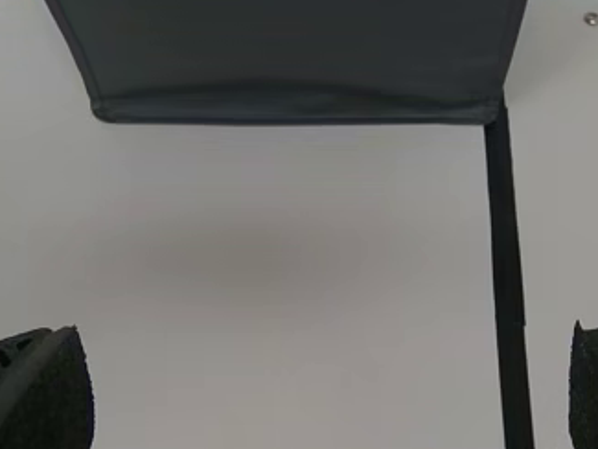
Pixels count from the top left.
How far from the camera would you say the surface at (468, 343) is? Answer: 44.9 centimetres
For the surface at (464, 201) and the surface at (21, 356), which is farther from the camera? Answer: the surface at (464, 201)
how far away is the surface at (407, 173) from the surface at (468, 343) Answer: 13.4 centimetres
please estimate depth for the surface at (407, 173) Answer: 51.7 centimetres
